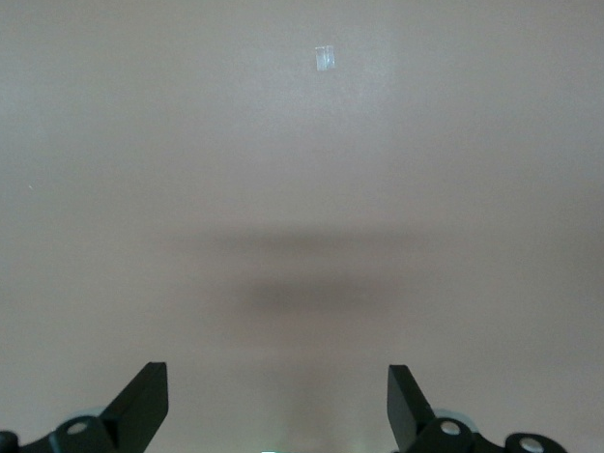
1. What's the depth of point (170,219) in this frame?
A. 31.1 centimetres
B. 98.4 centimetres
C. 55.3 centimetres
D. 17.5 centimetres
C.
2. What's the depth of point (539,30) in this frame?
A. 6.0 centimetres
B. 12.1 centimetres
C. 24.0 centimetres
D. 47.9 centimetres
D.
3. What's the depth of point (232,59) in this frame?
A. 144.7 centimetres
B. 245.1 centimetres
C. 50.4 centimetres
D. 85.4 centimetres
C.
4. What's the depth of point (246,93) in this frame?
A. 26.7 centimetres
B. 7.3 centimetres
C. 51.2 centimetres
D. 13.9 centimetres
C.
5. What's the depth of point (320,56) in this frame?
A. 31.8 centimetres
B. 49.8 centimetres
B.
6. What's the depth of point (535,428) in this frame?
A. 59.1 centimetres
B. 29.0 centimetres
A.
